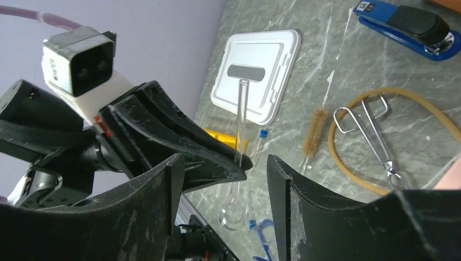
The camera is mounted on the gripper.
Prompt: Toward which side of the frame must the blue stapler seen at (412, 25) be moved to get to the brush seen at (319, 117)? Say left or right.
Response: left

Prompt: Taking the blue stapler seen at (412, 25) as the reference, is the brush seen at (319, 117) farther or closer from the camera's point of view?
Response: farther

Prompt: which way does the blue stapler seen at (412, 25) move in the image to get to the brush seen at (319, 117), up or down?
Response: down

